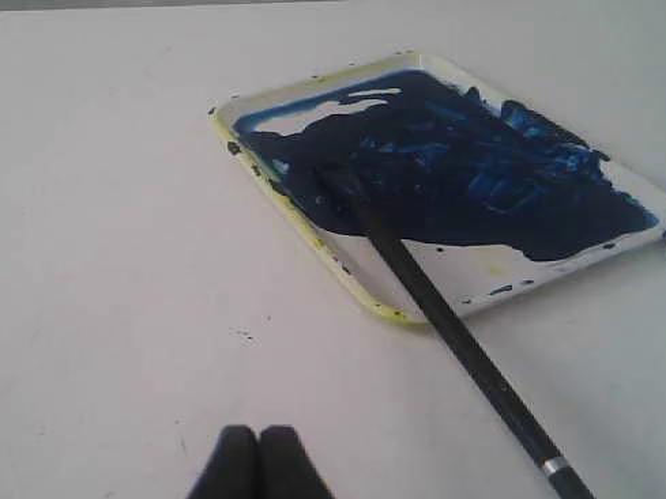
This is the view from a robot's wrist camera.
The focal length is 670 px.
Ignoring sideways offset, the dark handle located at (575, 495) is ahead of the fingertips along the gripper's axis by 9 centimeters.
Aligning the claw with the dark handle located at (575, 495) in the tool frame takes 11 centimeters to the right and 7 centimeters down.
